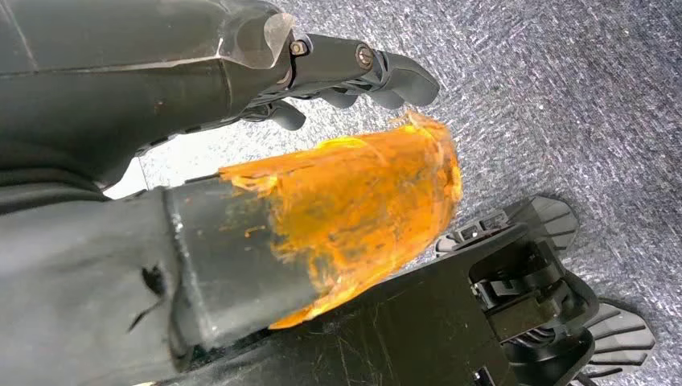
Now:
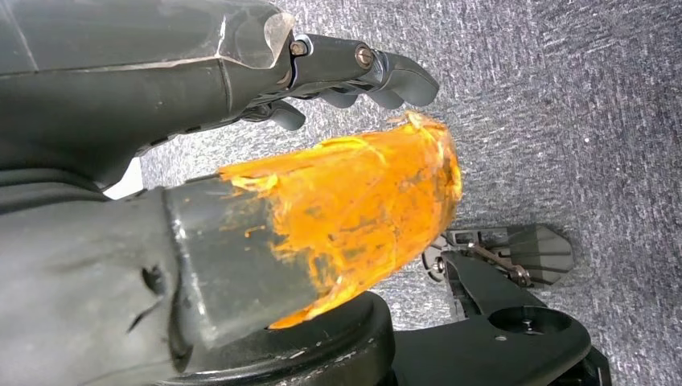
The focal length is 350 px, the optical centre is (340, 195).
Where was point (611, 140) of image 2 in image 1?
[561, 99]
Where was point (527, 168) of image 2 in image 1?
[502, 150]
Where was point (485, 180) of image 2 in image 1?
[470, 174]
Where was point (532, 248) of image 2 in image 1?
[535, 220]
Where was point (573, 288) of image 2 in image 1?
[589, 245]
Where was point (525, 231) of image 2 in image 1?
[522, 206]
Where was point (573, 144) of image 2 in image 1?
[531, 115]
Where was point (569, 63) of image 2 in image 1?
[500, 51]
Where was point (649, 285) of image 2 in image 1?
[656, 217]
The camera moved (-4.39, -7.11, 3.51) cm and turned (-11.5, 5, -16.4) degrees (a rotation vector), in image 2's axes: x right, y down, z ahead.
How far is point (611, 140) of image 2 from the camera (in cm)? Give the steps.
In image 1: (561, 99)
Lens distortion: small
With the camera's turn undone = (561, 99) rotated by (11.5, -5, 16.4) degrees = (559, 91)
Parallax in x = 559 - 611 = -52 px
Pixels from centre = 559 - 340 = 219 px
Depth = (focal length * move right - pixels from centre * move ahead) / parallax = (350 * (-4.39) - 219 * 3.51) / (-52) = (-1536.5 - 768.69) / (-52) = -2305.19 / (-52) = 44.3 cm
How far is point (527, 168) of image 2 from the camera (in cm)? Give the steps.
In image 1: (502, 150)
Lens distortion: small
With the camera's turn undone = (502, 150) rotated by (11.5, -5, 16.4) degrees = (487, 124)
Parallax in y = 124 - 168 = -44 px
Pixels from centre = 124 - 195 = -71 px
Depth = (focal length * move down - pixels from centre * move ahead) / parallax = (350 * (-7.11) - (-71) * 3.51) / (-44) = (-2488.5 - (-249.21)) / (-44) = -2239.29 / (-44) = 50.9 cm
